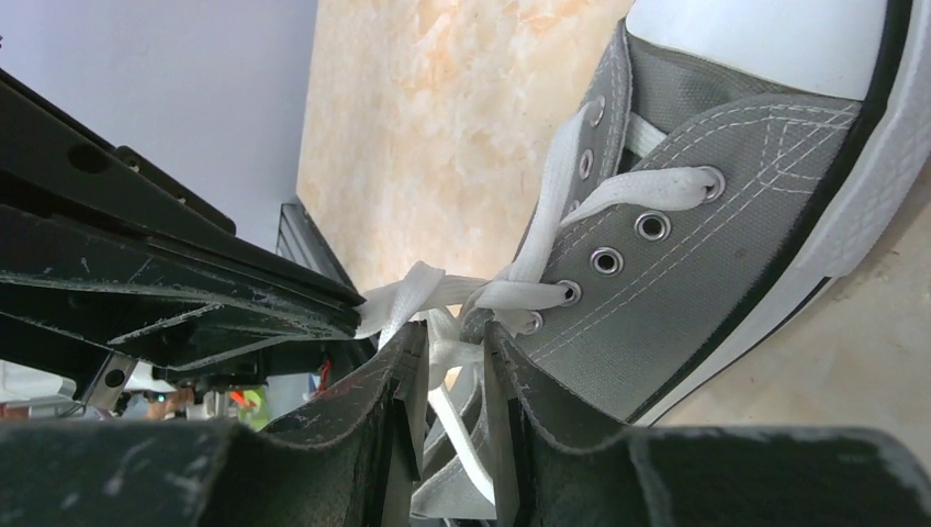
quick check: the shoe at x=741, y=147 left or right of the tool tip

right

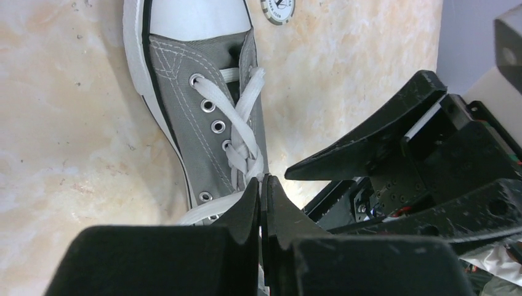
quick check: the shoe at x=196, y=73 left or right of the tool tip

left

